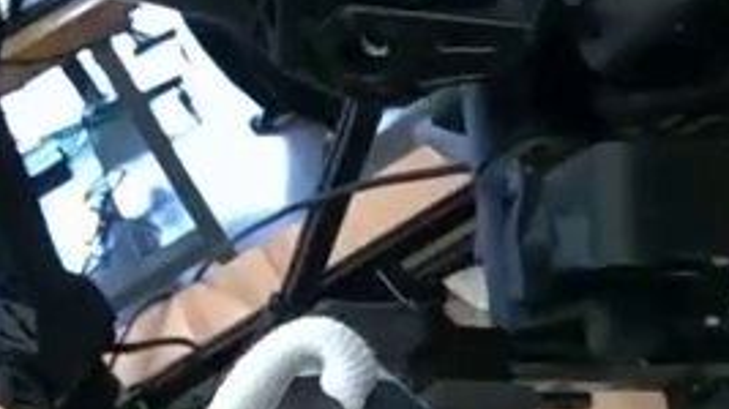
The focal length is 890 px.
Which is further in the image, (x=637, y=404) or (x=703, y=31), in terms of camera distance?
(x=637, y=404)

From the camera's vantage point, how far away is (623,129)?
29.2 cm

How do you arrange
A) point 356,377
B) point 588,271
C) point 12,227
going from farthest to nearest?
point 12,227 → point 588,271 → point 356,377

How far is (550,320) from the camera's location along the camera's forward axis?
0.905 feet

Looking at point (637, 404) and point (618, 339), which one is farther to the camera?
point (637, 404)

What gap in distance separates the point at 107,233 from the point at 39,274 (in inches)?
85.37

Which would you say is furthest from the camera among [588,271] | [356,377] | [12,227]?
[12,227]

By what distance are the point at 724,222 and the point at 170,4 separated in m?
0.22

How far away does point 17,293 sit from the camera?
20.89 inches

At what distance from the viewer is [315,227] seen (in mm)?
619

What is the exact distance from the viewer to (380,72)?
1.031 ft

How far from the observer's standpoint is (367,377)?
3.95 inches

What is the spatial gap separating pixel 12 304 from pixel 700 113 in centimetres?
42.5

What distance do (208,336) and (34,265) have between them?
8.37 inches

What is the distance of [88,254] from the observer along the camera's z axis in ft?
8.38

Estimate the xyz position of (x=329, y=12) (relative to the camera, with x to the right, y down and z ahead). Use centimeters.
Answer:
(-1.4, -6.7, 31.4)

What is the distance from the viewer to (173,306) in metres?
0.77

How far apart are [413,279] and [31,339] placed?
28.0 centimetres

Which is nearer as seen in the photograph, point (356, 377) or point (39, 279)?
point (356, 377)

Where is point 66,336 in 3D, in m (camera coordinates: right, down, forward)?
(-0.199, 0.088, 0.567)

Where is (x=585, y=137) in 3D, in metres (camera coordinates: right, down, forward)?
(0.071, -0.021, 0.299)

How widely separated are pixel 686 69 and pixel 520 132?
0.178 feet

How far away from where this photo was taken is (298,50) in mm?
325
